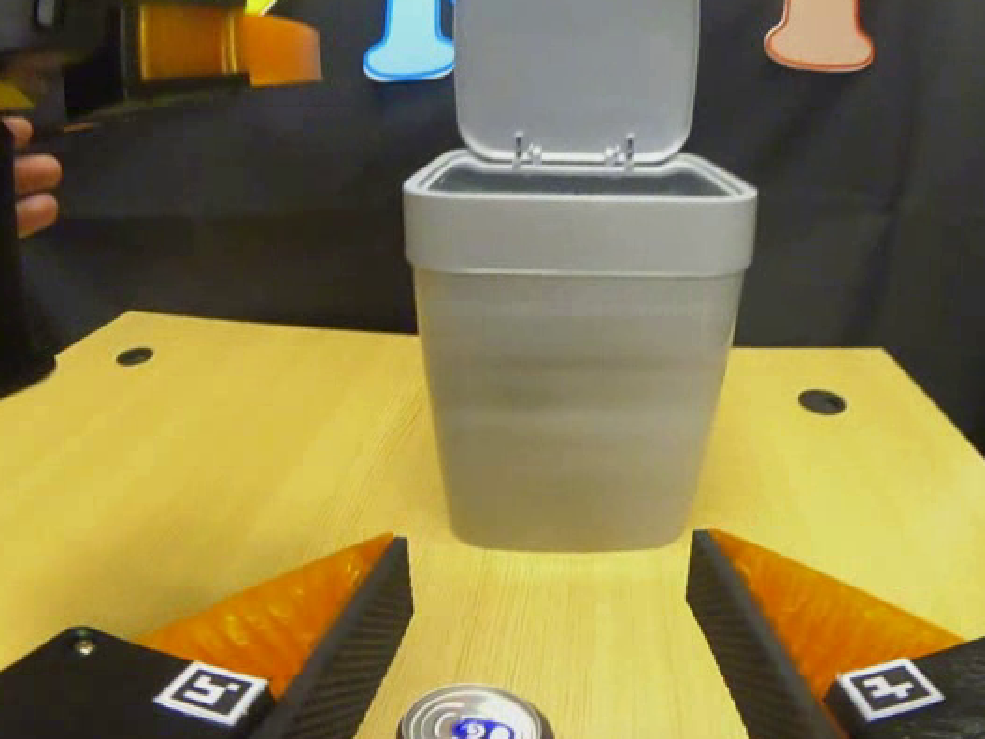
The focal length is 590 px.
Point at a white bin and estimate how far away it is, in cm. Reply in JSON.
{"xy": [580, 227], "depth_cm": 27.9}
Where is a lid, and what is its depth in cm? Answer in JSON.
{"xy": [571, 15], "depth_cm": 41.4}
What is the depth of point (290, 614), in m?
0.099
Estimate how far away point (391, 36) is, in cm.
62.4
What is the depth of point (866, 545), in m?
0.359
